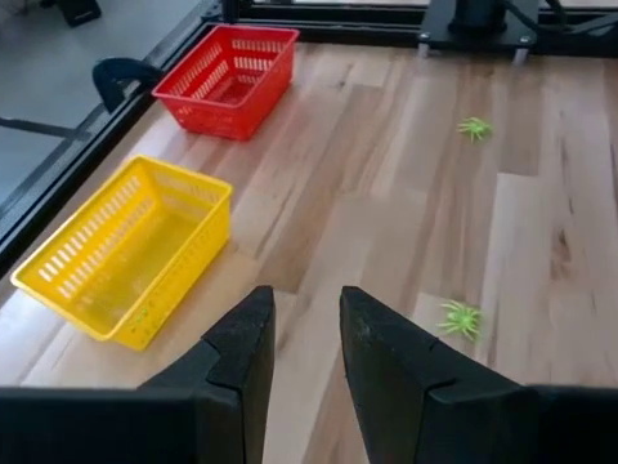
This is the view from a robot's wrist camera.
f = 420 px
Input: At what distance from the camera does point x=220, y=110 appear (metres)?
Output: About 0.419 metres.
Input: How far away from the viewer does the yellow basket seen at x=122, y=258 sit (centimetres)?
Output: 36.6 centimetres from the camera.
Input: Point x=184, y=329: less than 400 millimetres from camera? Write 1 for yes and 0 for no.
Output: 1
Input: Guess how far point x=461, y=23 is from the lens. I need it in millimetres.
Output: I'd estimate 508 millimetres.
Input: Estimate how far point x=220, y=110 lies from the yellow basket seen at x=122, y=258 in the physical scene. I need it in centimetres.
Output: approx 17.6 centimetres
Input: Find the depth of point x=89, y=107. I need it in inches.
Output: 84.0 inches or so.
